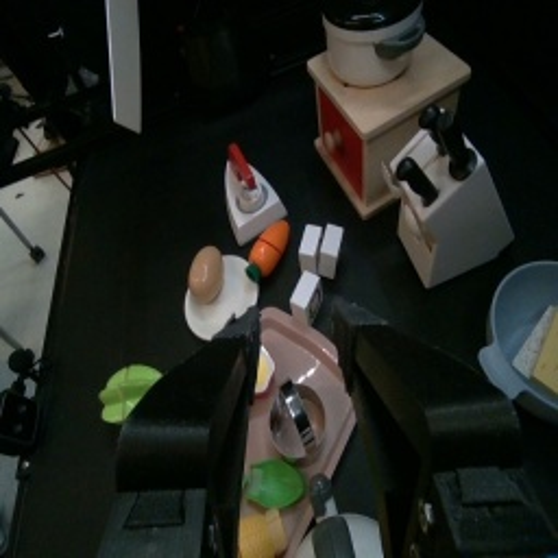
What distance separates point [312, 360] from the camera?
I'd say 0.391 meters.
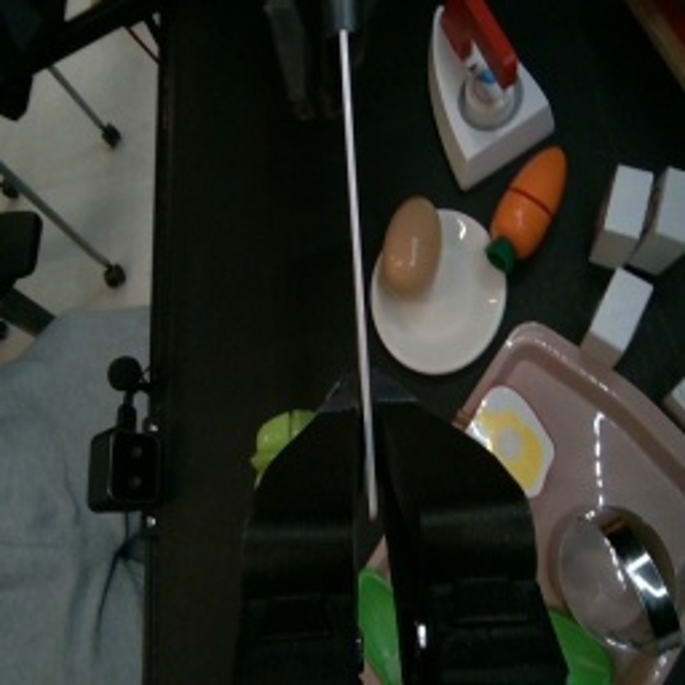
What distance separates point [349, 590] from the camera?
I'd say 0.071 meters.
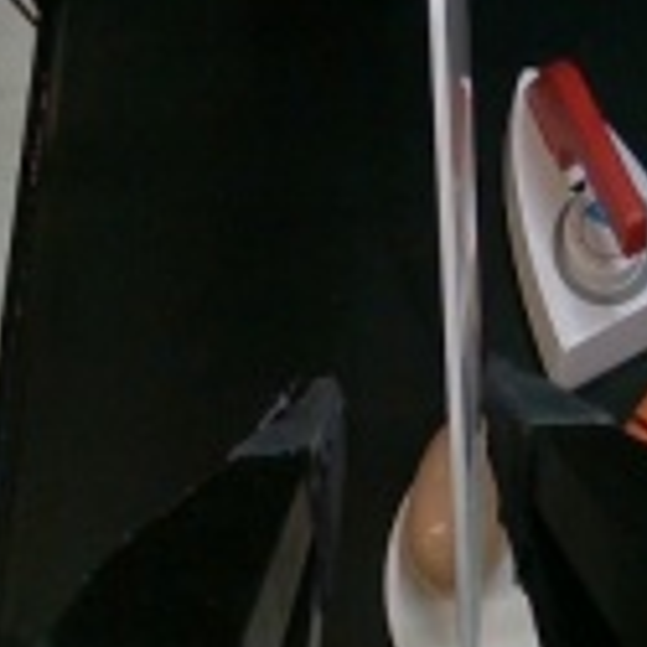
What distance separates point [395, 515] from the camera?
I'd say 0.369 meters.
